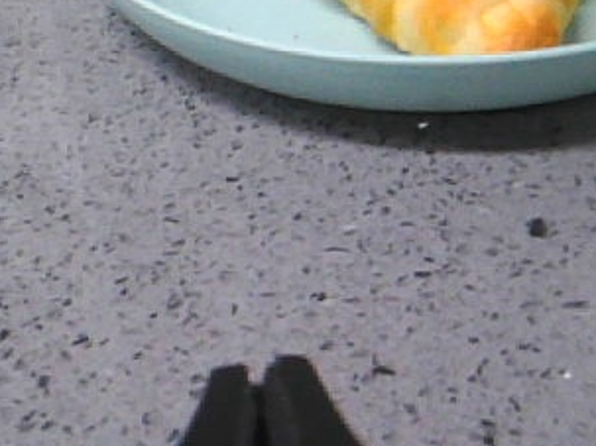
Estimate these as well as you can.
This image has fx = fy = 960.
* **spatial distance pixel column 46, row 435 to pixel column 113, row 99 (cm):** 10.4
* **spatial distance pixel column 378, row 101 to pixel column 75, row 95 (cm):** 8.2
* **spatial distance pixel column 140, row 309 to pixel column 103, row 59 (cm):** 9.7
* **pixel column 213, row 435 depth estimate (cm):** 9.5
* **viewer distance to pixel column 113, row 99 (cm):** 24.5
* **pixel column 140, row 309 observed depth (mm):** 188
